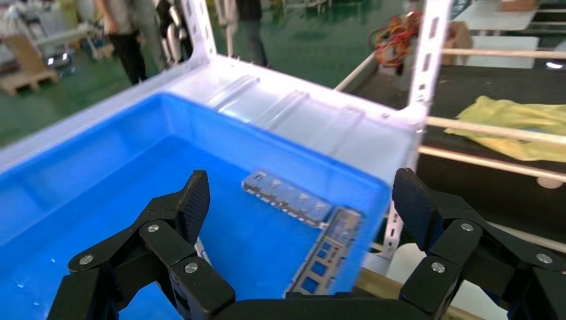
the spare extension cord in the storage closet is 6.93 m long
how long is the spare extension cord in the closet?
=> the spare extension cord is 6.93 m long.
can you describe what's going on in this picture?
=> a black gripper is reaching over a blue bin with some metal parts in it, next to a white perforated frame. behind it there's a workshop-like space with a green floor and people standing around, a bit blurry.
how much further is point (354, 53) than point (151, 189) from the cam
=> It's 3.491 m farther away.
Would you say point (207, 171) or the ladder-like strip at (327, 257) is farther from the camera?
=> That's point (207, 171).
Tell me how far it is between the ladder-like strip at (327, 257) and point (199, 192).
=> That's roughly 0.203 m.
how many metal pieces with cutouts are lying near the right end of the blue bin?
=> two of them
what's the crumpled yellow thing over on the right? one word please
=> cloth
